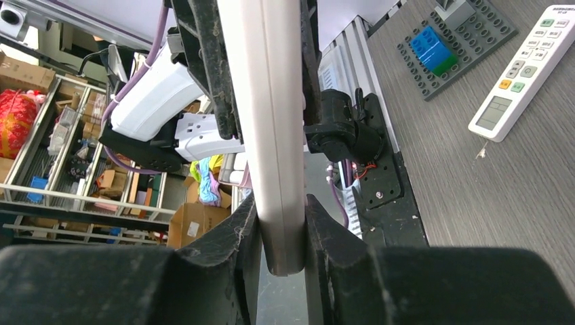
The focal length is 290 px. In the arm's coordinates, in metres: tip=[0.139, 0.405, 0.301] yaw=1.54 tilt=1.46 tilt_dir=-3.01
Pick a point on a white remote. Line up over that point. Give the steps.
White remote: at (550, 38)
Spot straight below the gripper: (513, 259)
Gap right in the image: about 0.109 m
Gap up in the image: about 0.202 m
Image right, in the arm's axes = (cos(yaw), sin(yaw)) = (cos(1.54), sin(1.54)) = (0.031, 1.000)
Image up, in the arm's axes = (-sin(yaw), cos(yaw)) = (-1.000, 0.031)
Move = gap right * image right + gap up * image up = 0.109 * (0.031, 1.000) + 0.202 * (-1.000, 0.031) = (-0.199, 0.115) m
Goal = tip + move = (0.139, 0.405) + (-0.199, 0.115) = (-0.060, 0.520) m
Distance to move = sqrt((-0.199)^2 + 0.115^2) = 0.230 m
Lined up already (within 0.02 m)? 0.230 >= 0.02, so no
